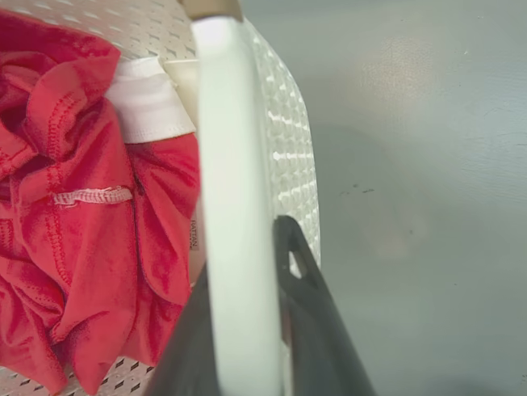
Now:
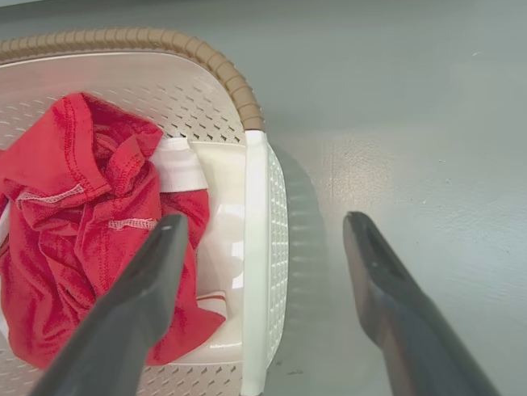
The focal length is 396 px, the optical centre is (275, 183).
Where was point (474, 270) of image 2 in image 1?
[499, 102]
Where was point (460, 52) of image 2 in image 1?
out of view
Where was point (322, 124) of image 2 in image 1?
out of view
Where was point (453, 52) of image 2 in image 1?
out of view
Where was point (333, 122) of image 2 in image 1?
out of view
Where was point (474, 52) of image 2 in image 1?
out of view
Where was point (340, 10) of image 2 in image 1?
out of view
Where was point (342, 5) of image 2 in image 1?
out of view
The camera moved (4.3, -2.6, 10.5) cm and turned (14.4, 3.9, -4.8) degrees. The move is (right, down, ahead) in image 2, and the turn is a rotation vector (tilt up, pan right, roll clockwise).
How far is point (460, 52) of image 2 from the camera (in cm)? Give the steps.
In image 1: out of view, so can't triangulate
Depth by eye ~ 30.3 cm
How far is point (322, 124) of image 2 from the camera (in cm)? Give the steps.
In image 1: out of view, so can't triangulate
Depth by eye ~ 32.3 cm
